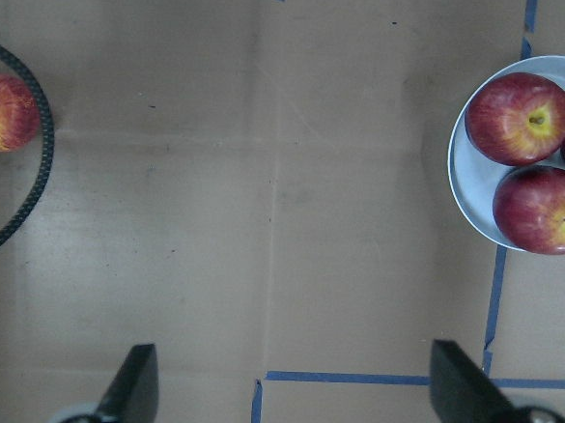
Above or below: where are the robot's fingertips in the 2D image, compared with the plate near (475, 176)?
The robot's fingertips appear below the plate near (475, 176) in the 2D image.

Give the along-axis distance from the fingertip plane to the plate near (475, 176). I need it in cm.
About 27.8 centimetres along the axis.

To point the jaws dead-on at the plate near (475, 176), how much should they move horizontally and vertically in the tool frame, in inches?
It's 7.7 inches right and 1.8 inches up.

